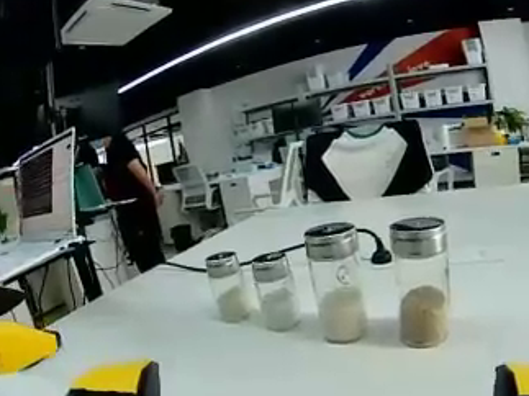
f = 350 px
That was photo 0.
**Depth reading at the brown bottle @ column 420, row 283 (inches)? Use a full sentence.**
The distance between the lens and the brown bottle @ column 420, row 283 is 11 inches.

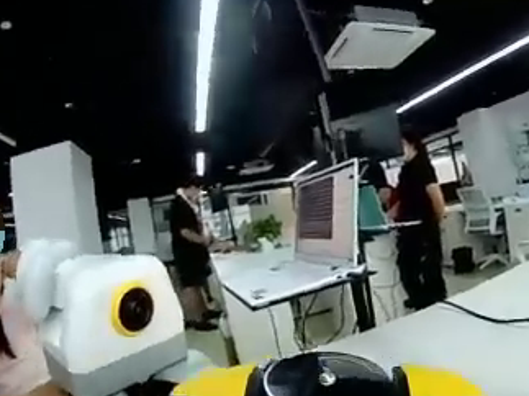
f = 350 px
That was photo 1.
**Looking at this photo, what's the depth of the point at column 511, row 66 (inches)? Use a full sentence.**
From the lens, the point at column 511, row 66 is about 162 inches away.

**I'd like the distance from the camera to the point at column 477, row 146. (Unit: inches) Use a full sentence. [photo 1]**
From where the picture was taken, the point at column 477, row 146 is about 197 inches away.

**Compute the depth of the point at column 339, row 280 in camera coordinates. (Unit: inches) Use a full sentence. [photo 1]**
The z-distance from the camera to the point at column 339, row 280 is 27 inches.

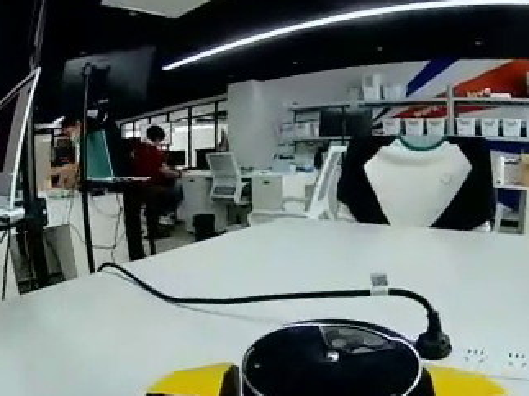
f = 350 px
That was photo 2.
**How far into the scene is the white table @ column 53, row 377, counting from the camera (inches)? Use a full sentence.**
In this image, the depth of the white table @ column 53, row 377 is roughly 10 inches.

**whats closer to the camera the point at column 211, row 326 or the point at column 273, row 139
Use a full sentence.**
Measured from the camera, the closer of the point at column 211, row 326 and the point at column 273, row 139 is the point at column 211, row 326.

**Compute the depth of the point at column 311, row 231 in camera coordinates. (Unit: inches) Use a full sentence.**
Seen from the camera, the point at column 311, row 231 lies at a depth of 33 inches.

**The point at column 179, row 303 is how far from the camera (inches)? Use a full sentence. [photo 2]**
The picture puts the point at column 179, row 303 at a depth of 17 inches.

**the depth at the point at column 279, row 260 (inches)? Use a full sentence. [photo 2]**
The picture puts the point at column 279, row 260 at a depth of 24 inches.

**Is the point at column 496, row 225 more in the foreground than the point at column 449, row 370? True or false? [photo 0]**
False

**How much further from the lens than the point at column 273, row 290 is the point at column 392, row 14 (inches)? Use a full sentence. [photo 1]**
Along the optical axis, the point at column 392, row 14 is offset behind the point at column 273, row 290 by 79 inches.

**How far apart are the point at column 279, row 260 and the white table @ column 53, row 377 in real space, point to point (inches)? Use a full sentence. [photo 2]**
The 3D distance between the point at column 279, row 260 and the white table @ column 53, row 377 comes to 17 inches.

